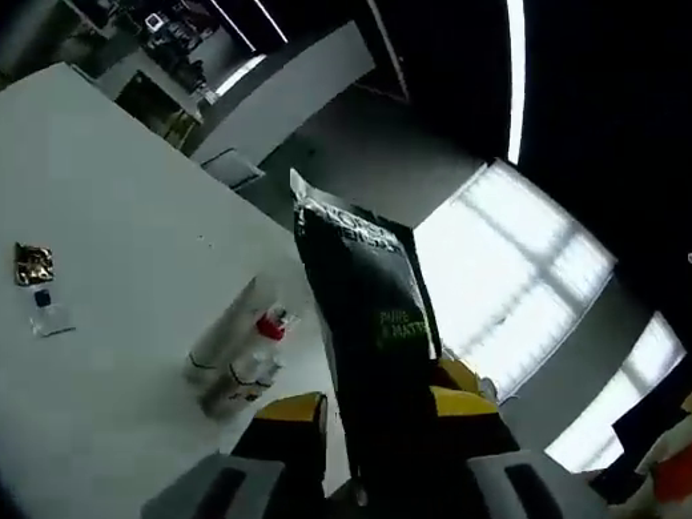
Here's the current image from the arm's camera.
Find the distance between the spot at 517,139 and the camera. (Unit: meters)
It's 1.944 m away.
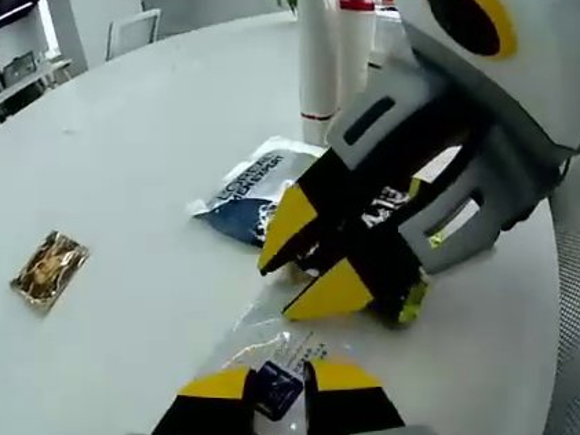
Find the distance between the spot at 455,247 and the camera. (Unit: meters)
It's 0.090 m away.
